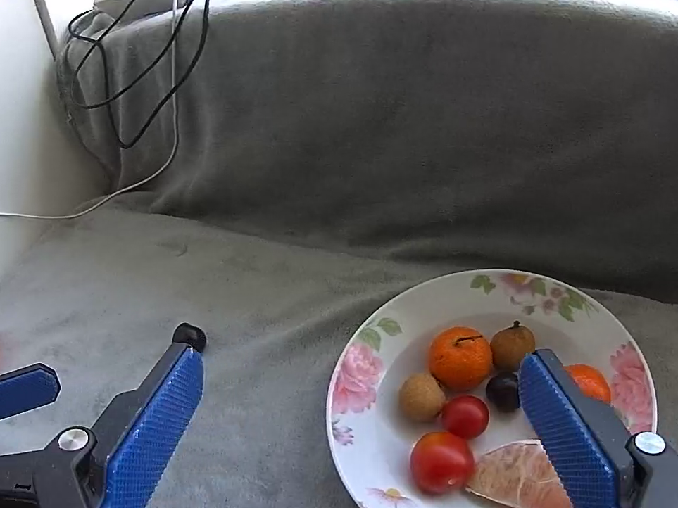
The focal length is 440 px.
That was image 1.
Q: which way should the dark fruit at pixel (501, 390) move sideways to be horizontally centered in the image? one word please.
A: left
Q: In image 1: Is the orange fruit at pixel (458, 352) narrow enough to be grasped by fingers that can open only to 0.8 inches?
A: No.
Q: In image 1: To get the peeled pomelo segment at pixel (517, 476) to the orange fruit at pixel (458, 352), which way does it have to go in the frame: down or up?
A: up
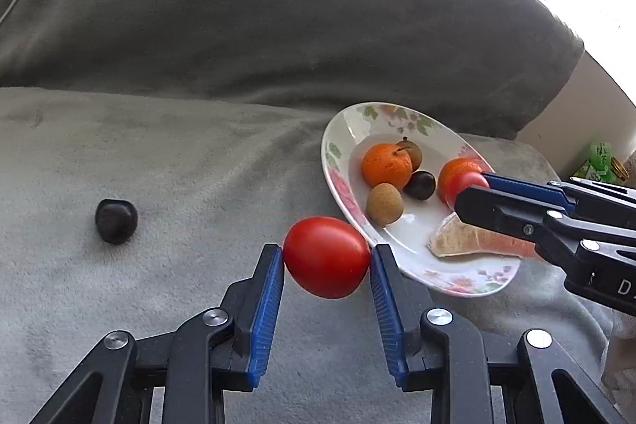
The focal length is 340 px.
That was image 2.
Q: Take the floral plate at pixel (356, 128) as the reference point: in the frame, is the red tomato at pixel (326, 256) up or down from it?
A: down
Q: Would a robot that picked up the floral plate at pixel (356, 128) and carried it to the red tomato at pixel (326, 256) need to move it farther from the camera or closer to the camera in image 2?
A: closer
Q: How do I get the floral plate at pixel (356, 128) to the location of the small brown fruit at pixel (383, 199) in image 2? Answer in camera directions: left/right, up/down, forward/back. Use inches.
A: 0.6 to the right, 2.0 down and 1.7 back
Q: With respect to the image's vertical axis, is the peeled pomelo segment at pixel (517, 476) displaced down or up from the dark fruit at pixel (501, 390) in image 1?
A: down
